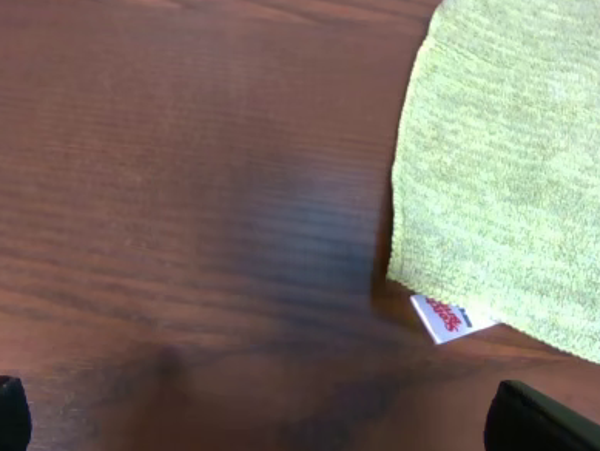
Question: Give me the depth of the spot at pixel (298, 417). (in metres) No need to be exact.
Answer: The spot at pixel (298, 417) sits about 0.18 m away.

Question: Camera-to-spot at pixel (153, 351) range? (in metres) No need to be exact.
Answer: Estimated at 0.18 m.

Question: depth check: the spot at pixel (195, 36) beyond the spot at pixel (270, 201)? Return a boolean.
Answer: True

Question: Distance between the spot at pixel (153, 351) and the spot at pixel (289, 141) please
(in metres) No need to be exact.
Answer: 0.11 m

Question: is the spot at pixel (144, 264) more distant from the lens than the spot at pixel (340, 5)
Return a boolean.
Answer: False

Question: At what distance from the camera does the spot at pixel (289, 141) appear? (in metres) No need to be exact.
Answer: 0.24 m from the camera.

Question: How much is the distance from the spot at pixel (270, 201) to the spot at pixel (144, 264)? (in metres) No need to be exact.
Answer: Best guess: 0.06 m.

